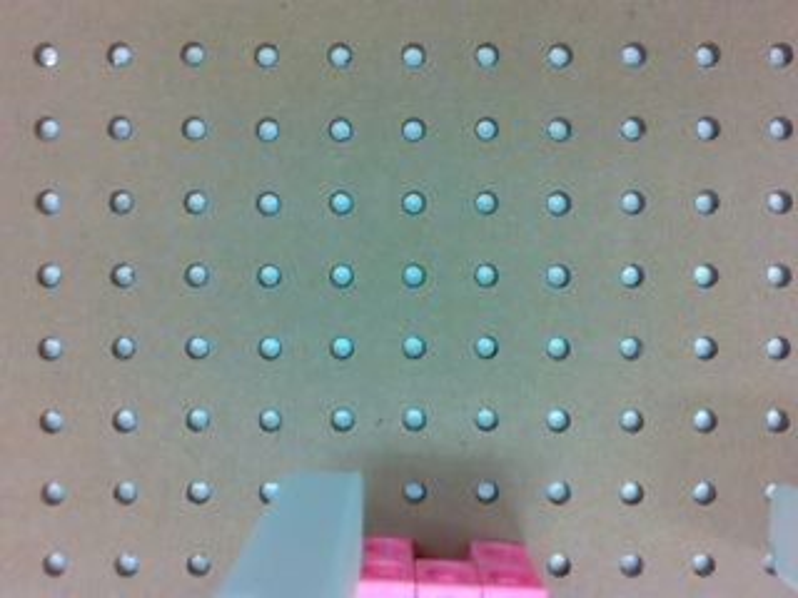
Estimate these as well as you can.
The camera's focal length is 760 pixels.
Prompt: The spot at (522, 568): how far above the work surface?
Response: ~2.3 centimeters

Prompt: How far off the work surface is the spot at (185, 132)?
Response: ~0.0 centimeters

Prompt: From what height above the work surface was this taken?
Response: ~26.7 centimeters

